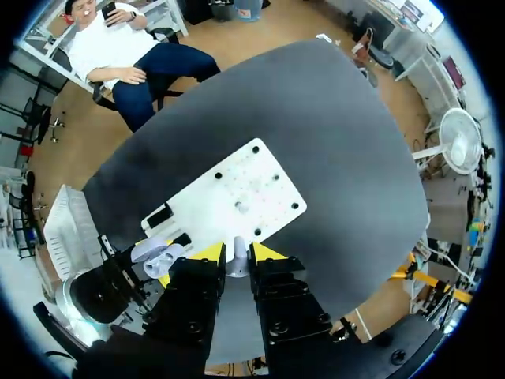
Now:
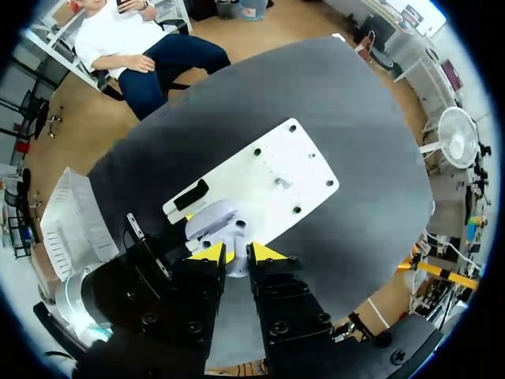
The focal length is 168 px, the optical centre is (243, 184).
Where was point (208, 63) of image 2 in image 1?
[197, 72]
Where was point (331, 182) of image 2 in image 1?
[297, 205]
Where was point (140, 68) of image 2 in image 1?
[131, 80]
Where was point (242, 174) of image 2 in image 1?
[205, 197]
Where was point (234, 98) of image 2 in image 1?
[201, 119]
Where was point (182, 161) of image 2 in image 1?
[155, 183]
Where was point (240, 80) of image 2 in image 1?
[208, 100]
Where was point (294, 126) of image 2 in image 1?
[257, 147]
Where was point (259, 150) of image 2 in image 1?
[219, 174]
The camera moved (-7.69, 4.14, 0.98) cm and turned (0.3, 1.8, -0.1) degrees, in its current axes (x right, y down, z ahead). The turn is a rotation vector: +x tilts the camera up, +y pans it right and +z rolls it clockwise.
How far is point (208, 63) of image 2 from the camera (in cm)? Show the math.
Same point in image 1: (197, 72)
Lens distortion: too large to triangulate
Depth by eye ≈ 63.5 cm
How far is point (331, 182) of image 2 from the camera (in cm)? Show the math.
Same point in image 1: (297, 205)
Lens distortion: too large to triangulate
Depth by eye ≈ 27.6 cm
